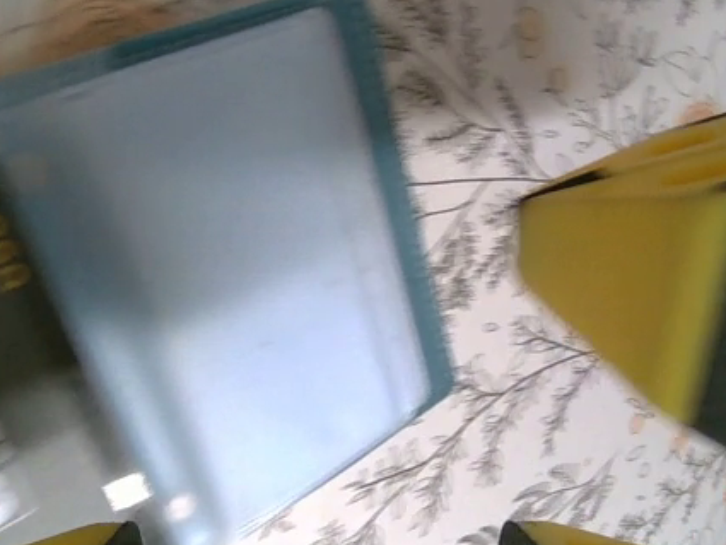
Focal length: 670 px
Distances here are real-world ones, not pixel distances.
Prompt: how far between point (636, 164) and point (622, 448)
Response: About 16.6 centimeters.

Prompt: Need depth of point (627, 335) from the camera.
Response: About 10.2 centimeters.

Prompt: From the viewpoint of this shot, is point (622, 448) under 60 centimeters away? (yes/no)
Response: Yes.

Prompt: Point (475, 457) further away than point (21, 426)? (yes/no)
Response: Yes.

Prompt: How much distance separates the camera from point (87, 289)?
Response: Close to 11.3 centimeters.

Prompt: Point (434, 306) is how far from the camera?
Response: About 17.1 centimeters from the camera.

Prompt: Camera distance of point (636, 164)?
Response: Point (636, 164) sits about 11.6 centimeters away.

